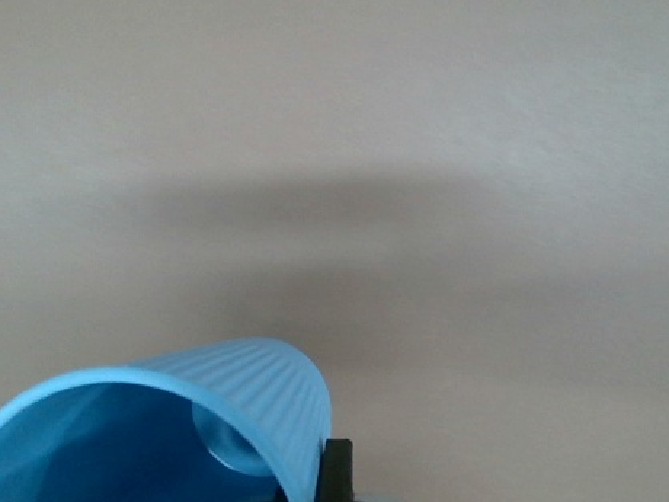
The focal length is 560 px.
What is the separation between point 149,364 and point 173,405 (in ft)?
0.228

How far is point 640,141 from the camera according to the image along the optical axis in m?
0.305

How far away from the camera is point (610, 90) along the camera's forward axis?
0.304 m

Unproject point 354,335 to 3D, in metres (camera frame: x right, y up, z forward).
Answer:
(0.013, -0.053, 0.353)

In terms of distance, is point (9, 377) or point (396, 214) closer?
point (396, 214)

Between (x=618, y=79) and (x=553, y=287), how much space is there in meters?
0.121

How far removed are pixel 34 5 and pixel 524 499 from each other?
438 millimetres

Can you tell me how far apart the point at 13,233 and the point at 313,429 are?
12.27 inches

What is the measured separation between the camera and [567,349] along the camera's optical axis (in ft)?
1.079

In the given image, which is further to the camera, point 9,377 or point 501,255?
point 9,377

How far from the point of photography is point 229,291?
36.4 centimetres

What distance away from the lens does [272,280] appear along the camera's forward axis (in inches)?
14.07

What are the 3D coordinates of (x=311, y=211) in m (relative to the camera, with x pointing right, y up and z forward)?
(-0.013, 0.024, 0.346)

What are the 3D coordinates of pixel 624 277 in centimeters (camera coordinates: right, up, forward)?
(16.8, -1.5, 31.7)

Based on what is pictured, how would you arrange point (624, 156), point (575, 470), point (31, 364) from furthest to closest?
point (31, 364), point (575, 470), point (624, 156)

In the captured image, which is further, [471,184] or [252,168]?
[252,168]

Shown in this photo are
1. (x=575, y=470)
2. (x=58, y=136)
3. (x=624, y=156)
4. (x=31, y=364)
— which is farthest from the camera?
(x=31, y=364)

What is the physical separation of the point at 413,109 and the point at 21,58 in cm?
25.2

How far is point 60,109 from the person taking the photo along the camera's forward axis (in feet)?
1.205

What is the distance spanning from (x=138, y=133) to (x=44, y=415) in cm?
24.6

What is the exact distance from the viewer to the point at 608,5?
29.8 centimetres

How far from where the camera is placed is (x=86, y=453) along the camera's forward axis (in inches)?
6.67

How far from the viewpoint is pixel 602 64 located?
11.92 inches
